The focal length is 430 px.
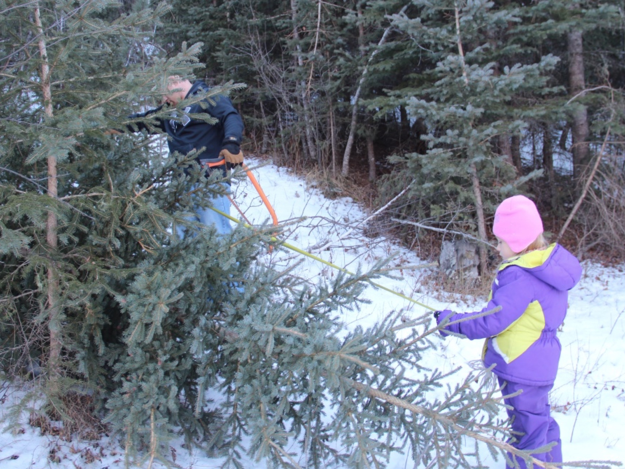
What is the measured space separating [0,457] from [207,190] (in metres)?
1.93

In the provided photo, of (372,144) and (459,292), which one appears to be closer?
(459,292)

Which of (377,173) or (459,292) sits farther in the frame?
(377,173)

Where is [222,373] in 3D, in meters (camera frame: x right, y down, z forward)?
(-0.51, 0.79, 2.46)

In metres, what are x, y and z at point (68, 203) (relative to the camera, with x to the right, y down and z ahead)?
(-1.34, -0.17, 2.37)

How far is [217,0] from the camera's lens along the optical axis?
42.8ft

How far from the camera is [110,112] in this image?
2594 mm

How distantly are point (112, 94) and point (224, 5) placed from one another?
11093 mm

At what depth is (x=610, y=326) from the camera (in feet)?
19.0

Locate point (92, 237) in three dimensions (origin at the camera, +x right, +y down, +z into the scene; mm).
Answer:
(-1221, 15, 2398)

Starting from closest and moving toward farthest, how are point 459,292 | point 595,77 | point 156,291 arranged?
point 156,291, point 459,292, point 595,77

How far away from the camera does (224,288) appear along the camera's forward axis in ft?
8.68

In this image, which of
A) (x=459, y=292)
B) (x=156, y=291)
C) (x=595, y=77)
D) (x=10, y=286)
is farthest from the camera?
(x=595, y=77)

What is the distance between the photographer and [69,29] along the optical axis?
8.25 feet

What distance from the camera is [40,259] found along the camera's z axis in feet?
7.30

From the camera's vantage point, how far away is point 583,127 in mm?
8914

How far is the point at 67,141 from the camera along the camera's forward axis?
198 cm

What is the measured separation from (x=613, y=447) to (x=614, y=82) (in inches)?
408

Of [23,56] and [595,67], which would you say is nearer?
[23,56]

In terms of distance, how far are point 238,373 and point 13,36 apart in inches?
95.5

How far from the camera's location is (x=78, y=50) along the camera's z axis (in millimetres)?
2775

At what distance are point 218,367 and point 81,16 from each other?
2166 millimetres

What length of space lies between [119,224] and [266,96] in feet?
34.3
